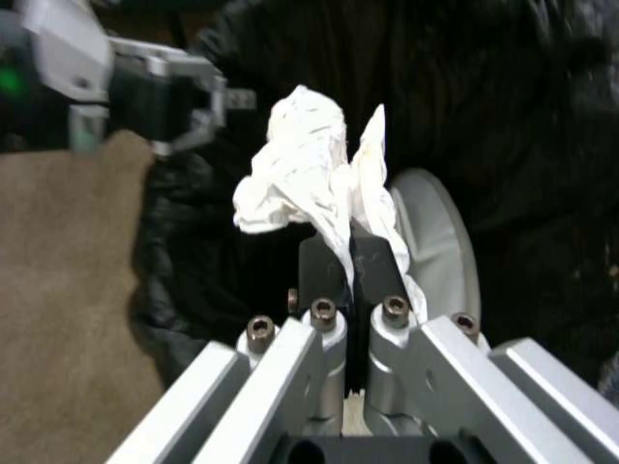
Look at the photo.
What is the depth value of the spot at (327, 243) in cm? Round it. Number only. 12
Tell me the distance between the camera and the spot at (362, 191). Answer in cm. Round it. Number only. 13
